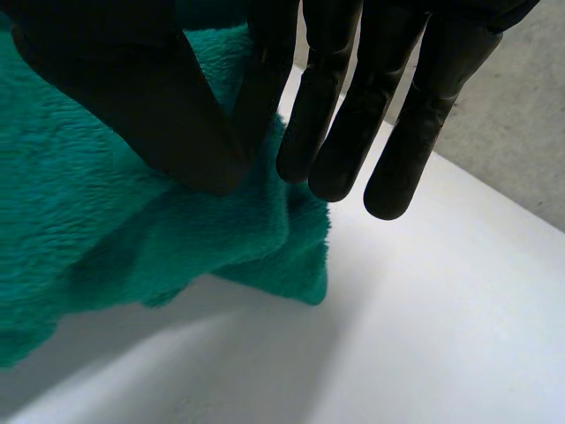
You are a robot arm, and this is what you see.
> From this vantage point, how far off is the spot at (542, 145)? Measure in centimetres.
49.9 cm.
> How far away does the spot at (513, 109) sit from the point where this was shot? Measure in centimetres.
50.7 cm.
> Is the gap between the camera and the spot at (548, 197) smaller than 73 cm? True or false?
True.
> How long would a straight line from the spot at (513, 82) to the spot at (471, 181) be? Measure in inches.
5.9 in.
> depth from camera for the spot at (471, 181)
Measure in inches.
20.9 in.
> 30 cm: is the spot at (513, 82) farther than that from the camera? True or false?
True.
